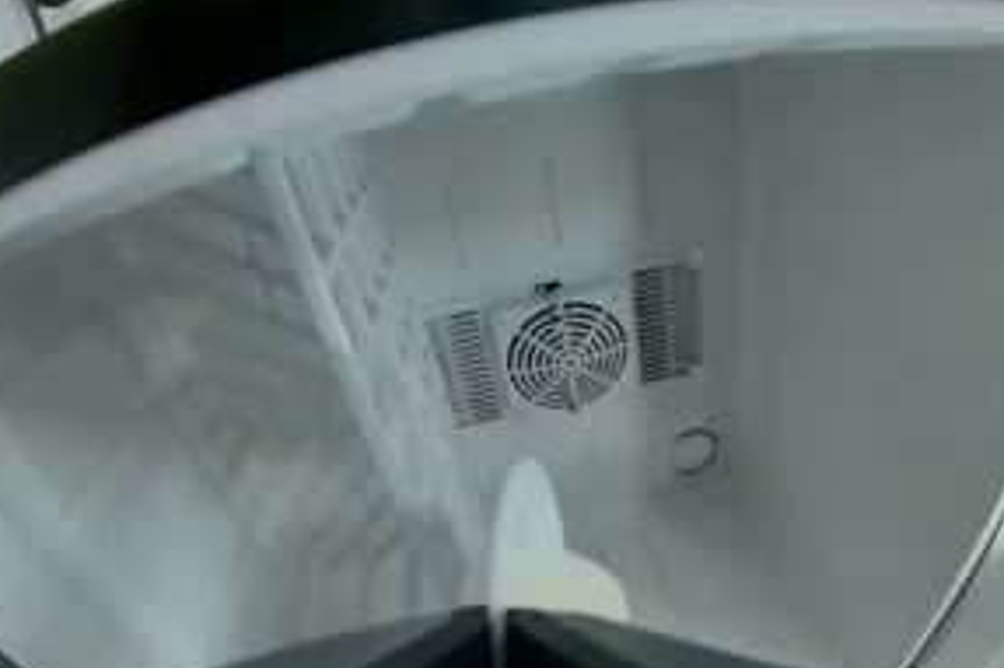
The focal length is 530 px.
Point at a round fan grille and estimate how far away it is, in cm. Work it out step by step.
Position in the image: (564, 354)
Endpoints: (508, 354), (627, 354)
Span in pixels = 627 - 508 = 119 px
Real span ≈ 7.9 cm
Depth = focal length * real span / span in pixels = 530 * 7.9 / 119 = 35.2 cm
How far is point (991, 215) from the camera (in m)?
0.15
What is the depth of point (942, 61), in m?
0.14
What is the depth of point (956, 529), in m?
0.19
